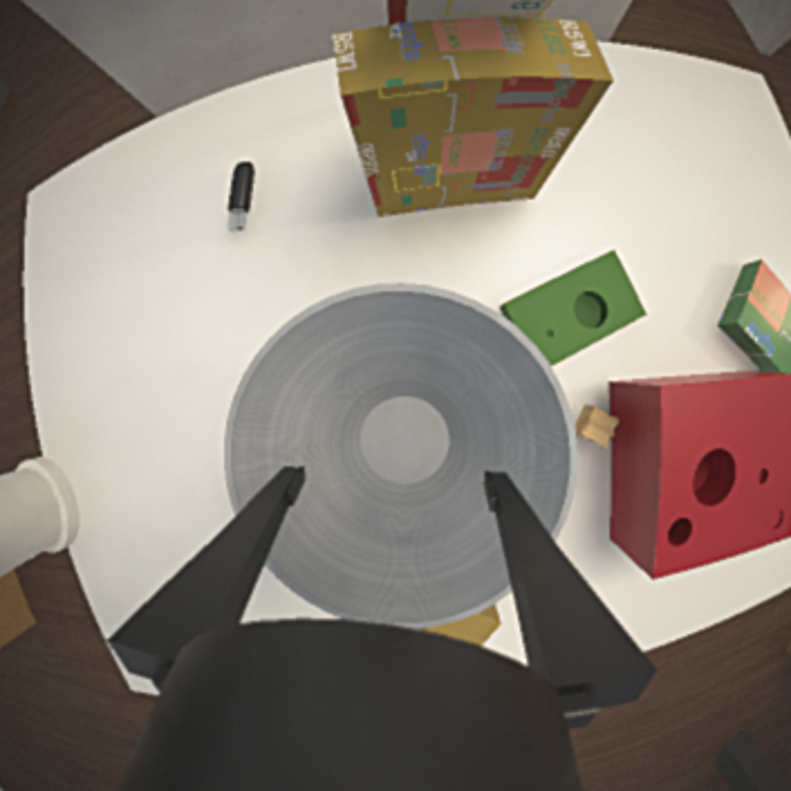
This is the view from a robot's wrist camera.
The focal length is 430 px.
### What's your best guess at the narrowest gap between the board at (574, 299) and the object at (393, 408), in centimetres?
4.7

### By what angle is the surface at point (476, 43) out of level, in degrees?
0

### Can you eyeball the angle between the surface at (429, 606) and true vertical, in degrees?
27

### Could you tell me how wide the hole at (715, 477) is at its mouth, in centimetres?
3.6

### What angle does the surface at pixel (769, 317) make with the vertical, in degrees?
90

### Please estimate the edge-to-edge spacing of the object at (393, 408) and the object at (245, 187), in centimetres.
12.7

